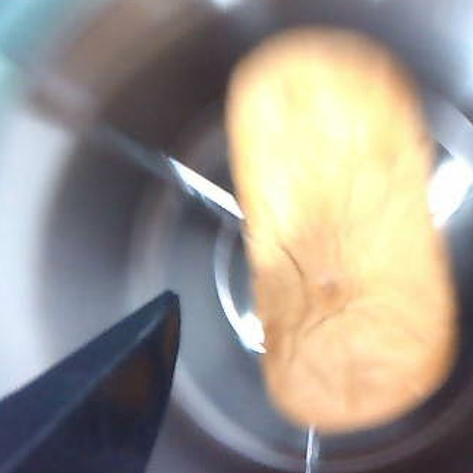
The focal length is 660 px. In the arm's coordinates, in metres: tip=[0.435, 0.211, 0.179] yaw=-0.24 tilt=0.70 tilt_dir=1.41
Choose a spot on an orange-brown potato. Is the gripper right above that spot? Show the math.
Orange-brown potato: at (344, 227)
Where the gripper would land: (341, 317)
Gap right in the picture: about 0.001 m
Gap up in the picture: about 0.019 m
Picture right, in the arm's axes = (cos(yaw), sin(yaw)) = (cos(-0.24), sin(-0.24)) = (0.971, -0.238)
Picture up, in the arm's axes = (-sin(yaw), cos(yaw)) = (0.238, 0.971)
Move = gap right * picture right + gap up * picture up = 0.001 * (0.971, -0.238) + 0.019 * (0.238, 0.971) = (0.005, 0.018) m
Target = tip + move = (0.435, 0.211) + (0.005, 0.018) = (0.440, 0.229) m
Distance to move = sqrt(0.005^2 + 0.018^2) = 0.019 m
Lined up (within 0.02 m)? 0.019 < 0.02, so yes
